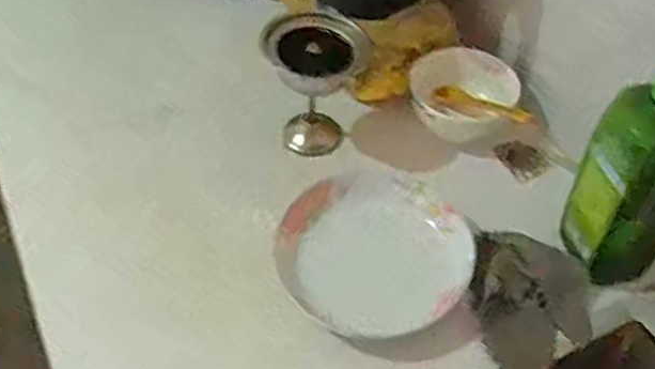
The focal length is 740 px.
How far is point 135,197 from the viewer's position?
0.82m

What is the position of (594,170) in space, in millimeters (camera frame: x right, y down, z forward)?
(245, -13, 665)

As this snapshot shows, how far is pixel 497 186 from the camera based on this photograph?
32.98 inches

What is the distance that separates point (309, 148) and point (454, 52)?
0.20 meters

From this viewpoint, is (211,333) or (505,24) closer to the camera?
(211,333)

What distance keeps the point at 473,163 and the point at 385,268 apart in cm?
18.7

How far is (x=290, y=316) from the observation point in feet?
2.38

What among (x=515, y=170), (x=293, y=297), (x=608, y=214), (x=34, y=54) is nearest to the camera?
(x=608, y=214)

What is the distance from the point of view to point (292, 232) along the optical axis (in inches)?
30.31

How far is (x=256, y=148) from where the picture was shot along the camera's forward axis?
0.84 metres

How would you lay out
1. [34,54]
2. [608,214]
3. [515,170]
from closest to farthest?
[608,214]
[515,170]
[34,54]

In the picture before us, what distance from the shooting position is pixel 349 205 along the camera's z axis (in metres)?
0.78

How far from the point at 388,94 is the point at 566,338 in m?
0.34

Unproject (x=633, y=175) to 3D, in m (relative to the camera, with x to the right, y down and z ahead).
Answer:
(0.269, -0.007, 0.635)

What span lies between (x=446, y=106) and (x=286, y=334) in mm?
329

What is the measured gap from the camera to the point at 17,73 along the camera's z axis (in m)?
1.80

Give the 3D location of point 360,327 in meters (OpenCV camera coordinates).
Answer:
(0.032, 0.136, 0.708)

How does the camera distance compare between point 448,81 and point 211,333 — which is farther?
point 448,81

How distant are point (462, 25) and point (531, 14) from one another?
0.10 meters

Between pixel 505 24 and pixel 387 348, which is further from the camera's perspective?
pixel 505 24

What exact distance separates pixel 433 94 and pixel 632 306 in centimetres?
32.8

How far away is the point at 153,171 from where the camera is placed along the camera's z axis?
83.1cm

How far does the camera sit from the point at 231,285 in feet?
2.46
